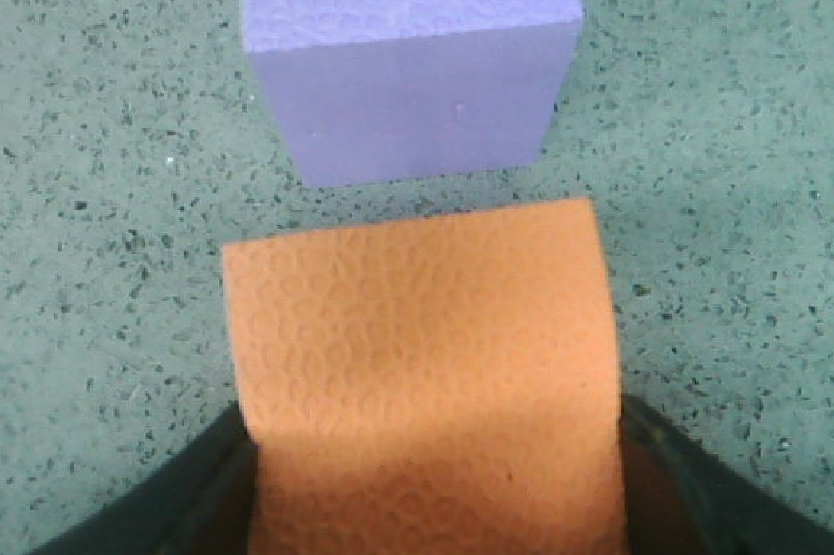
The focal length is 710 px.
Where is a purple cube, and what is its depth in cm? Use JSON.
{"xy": [418, 71], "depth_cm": 13.2}
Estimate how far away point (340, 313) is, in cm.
10.8
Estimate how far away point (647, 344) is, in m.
0.17
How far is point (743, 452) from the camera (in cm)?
16.2
